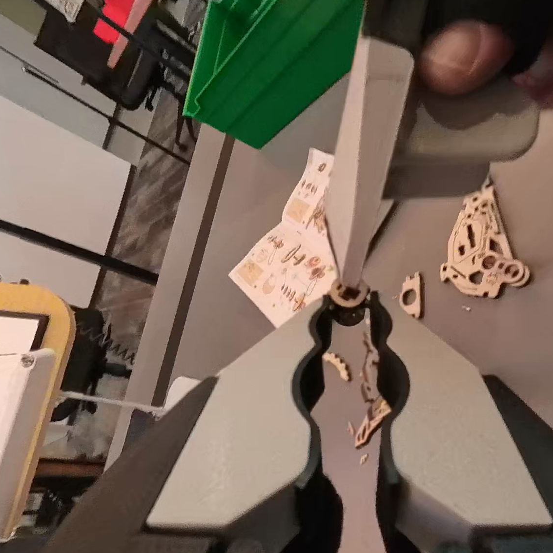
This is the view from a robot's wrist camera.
Prompt: Depth difference? the booklet seen at (290, 256) vs. the flat wooden panel seen at (482, 256). Tell me briefly.
Response: Estimated 18cm.

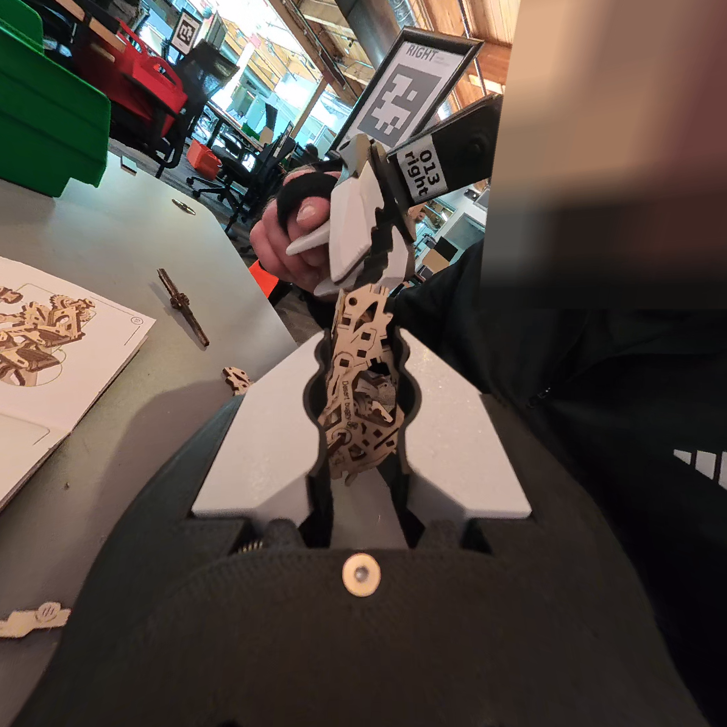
Prompt: Depth difference? the open instruction booklet seen at (59, 354) vs. the surface at (319, 725). Tell me briefly.
Response: Estimated 12cm.

